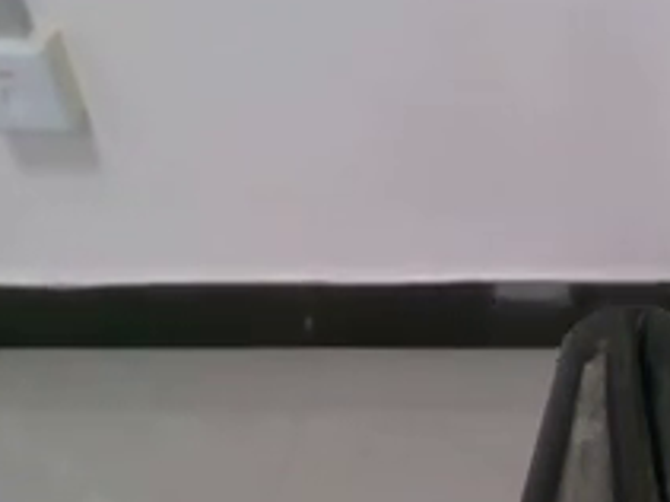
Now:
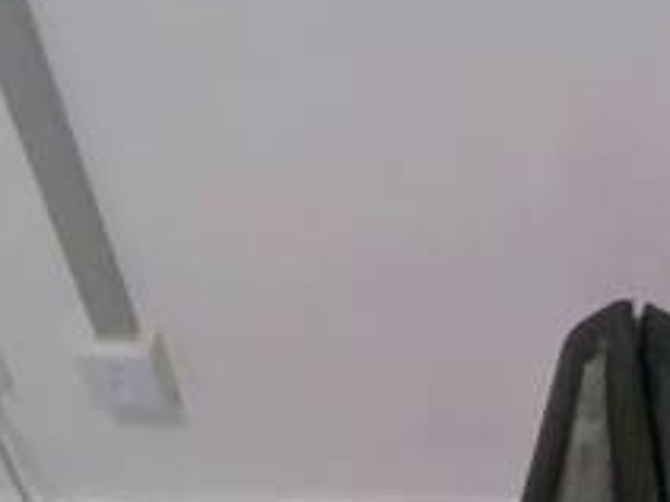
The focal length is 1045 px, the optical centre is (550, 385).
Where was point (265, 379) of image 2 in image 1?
[193, 98]
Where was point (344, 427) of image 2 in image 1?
[294, 168]
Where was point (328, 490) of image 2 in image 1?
[278, 263]
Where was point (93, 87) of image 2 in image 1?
out of view
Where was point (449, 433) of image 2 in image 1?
[422, 177]
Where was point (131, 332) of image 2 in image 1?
[22, 26]
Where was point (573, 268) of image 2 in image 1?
out of view
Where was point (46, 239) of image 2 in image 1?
out of view
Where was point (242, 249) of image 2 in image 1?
out of view
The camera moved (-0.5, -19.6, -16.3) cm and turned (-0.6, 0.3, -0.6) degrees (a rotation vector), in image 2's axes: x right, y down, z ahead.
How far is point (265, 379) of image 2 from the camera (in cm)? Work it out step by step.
In image 1: (193, 98)
Lens distortion: small
Corrected for the turn = (193, 98) rotated by (0.6, -0.3, 0.6) degrees = (189, 82)
Disparity in y = 82 − 379 = -297 px
Pixels from centre = 82 − 385 = -303 px
Depth = (focal length × move down − pixels from centre × move ahead) / disparity = (1045 × (-19.6) − (-303) × (-16.3)) / (-297) = (-20482 − 4938.9) / (-297) = -25420.9 / (-297) = 85.6 cm
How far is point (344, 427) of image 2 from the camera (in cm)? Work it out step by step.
In image 1: (294, 168)
Lens distortion: small
Corrected for the turn = (294, 168) rotated by (0.6, -0.3, 0.6) degrees = (290, 154)
Disparity in y = 154 − 427 = -273 px
Pixels from centre = 154 − 385 = -231 px
Depth = (focal length × move down − pixels from centre × move ahead) / disparity = (1045 × (-19.6) − (-231) × (-16.3)) / (-273) = (-20482 − 3765.3) / (-273) = -24247.3 / (-273) = 88.8 cm
